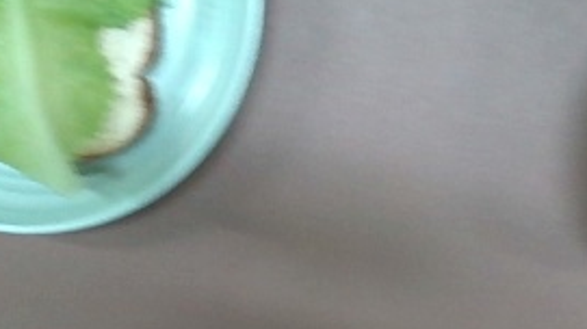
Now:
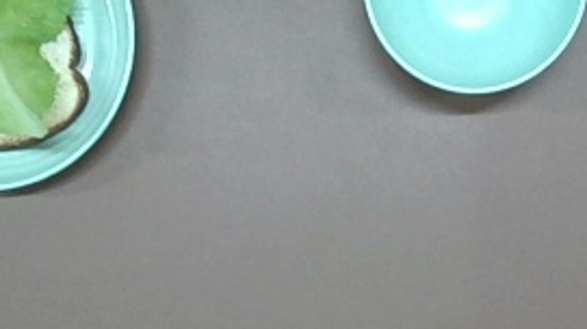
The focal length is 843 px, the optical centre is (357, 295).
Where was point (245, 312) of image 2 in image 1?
out of view
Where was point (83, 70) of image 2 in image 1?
[157, 80]
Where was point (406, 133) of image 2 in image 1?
out of view
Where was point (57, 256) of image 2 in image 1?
[48, 327]
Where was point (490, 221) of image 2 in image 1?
out of view
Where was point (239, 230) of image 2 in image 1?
out of view
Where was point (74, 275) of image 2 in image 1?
out of view
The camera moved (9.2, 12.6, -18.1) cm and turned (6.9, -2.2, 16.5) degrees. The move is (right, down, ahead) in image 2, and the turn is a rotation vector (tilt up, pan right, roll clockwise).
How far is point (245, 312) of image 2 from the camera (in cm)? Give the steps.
Same point in image 1: out of view, so can't triangulate
Estimated depth ≈ 57.3 cm
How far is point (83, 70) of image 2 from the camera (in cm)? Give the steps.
Same point in image 1: (157, 80)
Lens distortion: small
With the camera's turn undone = (157, 80) rotated by (-6.9, 2.2, -16.5) degrees = (157, 244)
Parallax in y = 244 - 70 = 174 px
Pixels from centre = 244 - 295 = -51 px
Depth = (focal length × move down - pixels from centre × move ahead) / parallax = (843 × 12.6 - (-51) × (-18.1)) / 174 = (10621.8 - 923.1) / 174 = 9698.7 / 174 = 55.7 cm
